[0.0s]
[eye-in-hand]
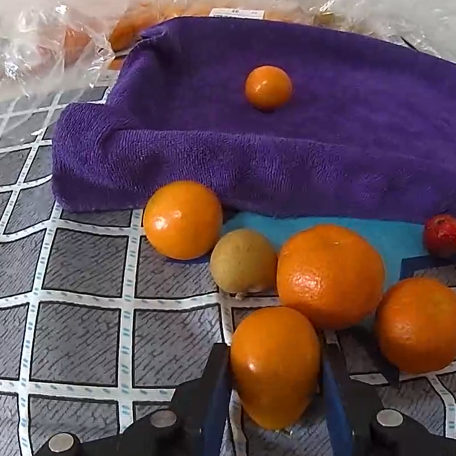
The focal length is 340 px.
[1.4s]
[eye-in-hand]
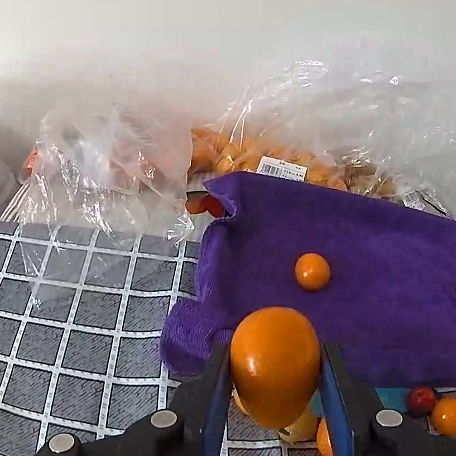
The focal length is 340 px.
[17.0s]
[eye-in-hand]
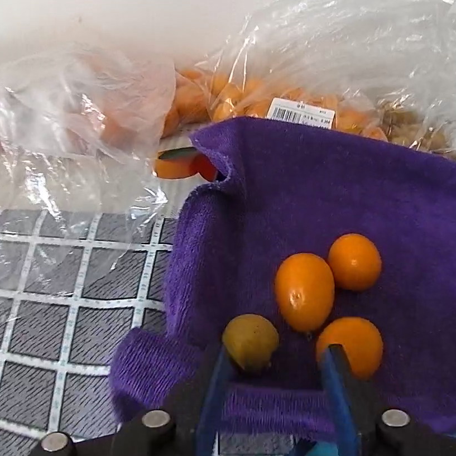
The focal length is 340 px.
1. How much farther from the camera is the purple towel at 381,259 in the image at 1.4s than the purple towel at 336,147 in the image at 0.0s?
21.0 cm.
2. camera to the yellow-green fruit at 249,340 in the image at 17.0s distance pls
Approx. 15.0 cm.
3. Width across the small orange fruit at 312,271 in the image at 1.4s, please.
Approx. 3.2 cm.
